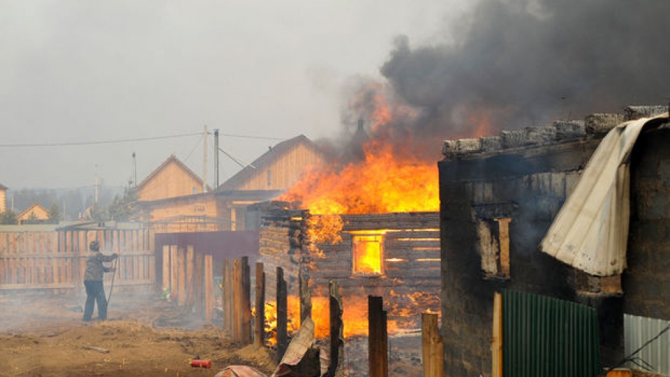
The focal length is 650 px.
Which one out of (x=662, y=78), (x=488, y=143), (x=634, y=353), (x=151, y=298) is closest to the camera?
(x=634, y=353)

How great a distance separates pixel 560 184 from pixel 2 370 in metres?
10.2

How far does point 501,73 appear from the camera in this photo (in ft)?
76.4

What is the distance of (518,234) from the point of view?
960 centimetres

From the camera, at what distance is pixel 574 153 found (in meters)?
8.30

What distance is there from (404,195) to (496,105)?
6.38 m

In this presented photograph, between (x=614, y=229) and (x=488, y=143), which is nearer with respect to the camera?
(x=614, y=229)

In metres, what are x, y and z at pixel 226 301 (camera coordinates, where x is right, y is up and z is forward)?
(-2.62, -2.74, 15.70)

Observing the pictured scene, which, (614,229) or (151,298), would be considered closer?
(614,229)

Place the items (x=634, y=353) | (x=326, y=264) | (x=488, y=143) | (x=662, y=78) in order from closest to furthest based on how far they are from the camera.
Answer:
(x=634, y=353), (x=488, y=143), (x=326, y=264), (x=662, y=78)

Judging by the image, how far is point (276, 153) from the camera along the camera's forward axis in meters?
44.8

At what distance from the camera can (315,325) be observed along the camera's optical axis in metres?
16.7

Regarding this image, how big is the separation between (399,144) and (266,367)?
1241cm

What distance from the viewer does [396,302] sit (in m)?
17.3

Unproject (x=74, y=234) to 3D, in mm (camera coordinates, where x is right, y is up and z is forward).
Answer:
(-9680, -1690, 24078)

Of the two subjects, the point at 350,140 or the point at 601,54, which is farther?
the point at 350,140

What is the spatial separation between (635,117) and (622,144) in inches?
33.1

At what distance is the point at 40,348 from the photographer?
14.0 m

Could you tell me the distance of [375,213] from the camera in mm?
18047

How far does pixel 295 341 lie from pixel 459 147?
4189mm

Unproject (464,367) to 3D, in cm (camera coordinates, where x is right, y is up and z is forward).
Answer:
(213, -295, 1066)

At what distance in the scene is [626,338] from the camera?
658 centimetres

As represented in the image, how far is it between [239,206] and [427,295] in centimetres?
2381
